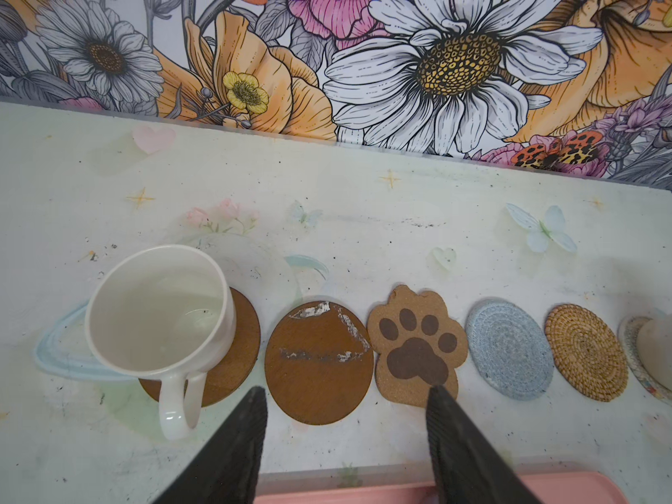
If this photo were flipped vertically, would the tan rattan round at 586,350 appear on the left or right side of the gripper?
(A) left
(B) right
B

If I drag the tan rattan round at 586,350 straight away from the scuffed brown wooden disc at 319,362, which way does it move in the image, left or right?
(A) right
(B) left
A

Suppose the scuffed brown wooden disc at 319,362 is moved to where the grey-blue woven round at 510,349 now sits. Which way does it go in the image, left or right?
(A) right
(B) left
A

